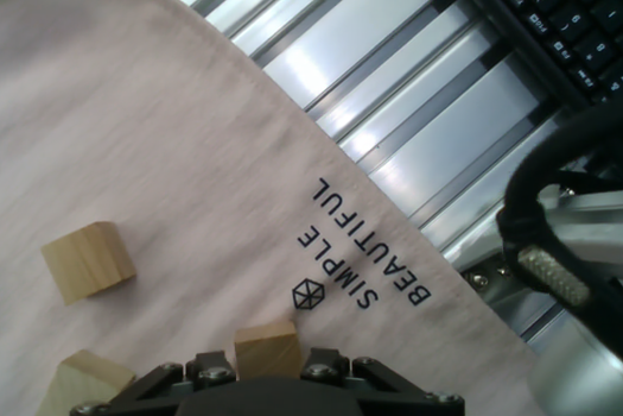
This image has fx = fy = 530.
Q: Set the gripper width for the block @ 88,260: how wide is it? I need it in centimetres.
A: I'd estimate 3.6 cm.
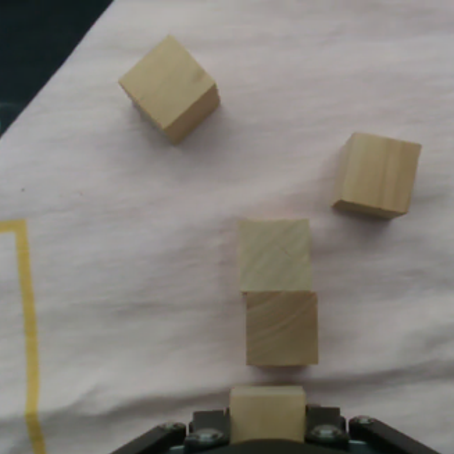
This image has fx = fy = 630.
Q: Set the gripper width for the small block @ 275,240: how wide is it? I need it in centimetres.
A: I'd estimate 2.9 cm.
